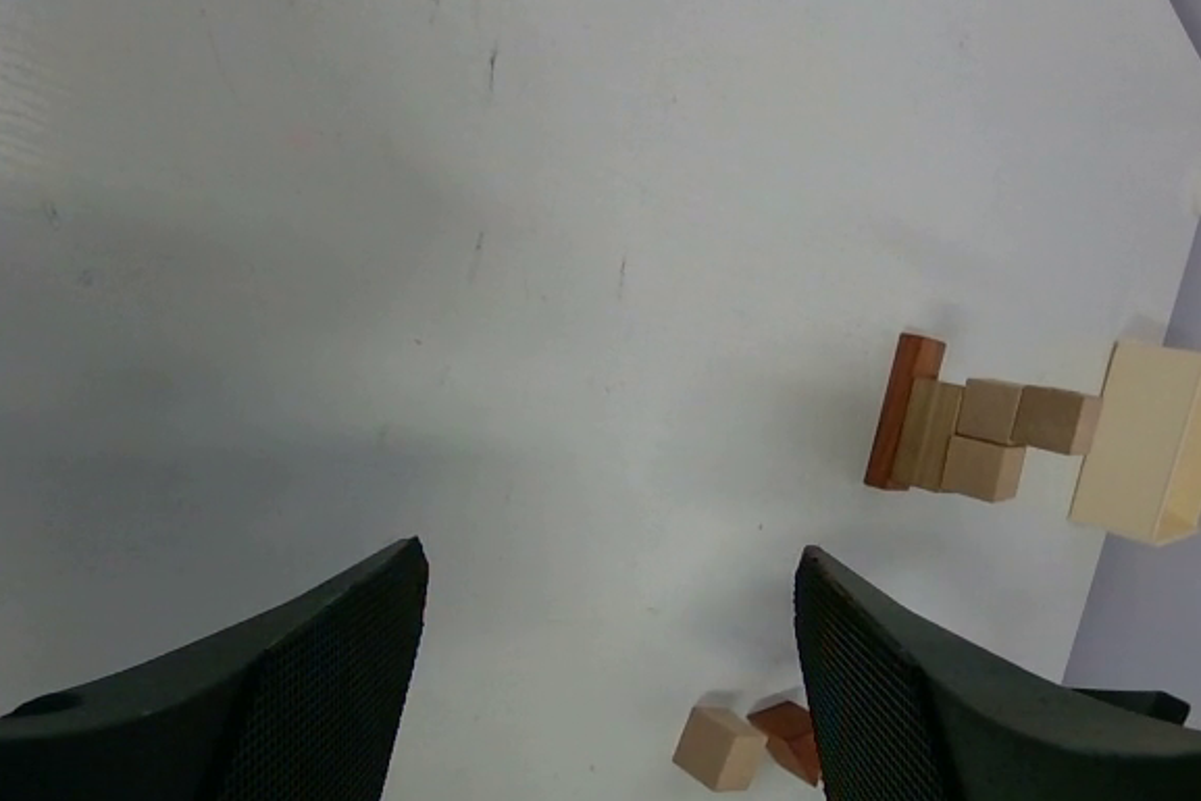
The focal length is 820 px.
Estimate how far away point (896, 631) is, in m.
0.101
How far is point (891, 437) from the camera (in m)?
0.460
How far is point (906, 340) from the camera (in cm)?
45.6
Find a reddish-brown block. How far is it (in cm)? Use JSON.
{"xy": [789, 727], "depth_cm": 44.5}
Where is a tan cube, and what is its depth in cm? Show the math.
Position in the image: (983, 471)
Edges: (945, 464), (1021, 476)
Span in pixels = √((1021 − 945)² + (476 − 464)²) = 77 px
Real span ≈ 4.0 cm
Depth = focal length × real span / span in pixels = 820 × 4.0 / 77 = 42.6 cm
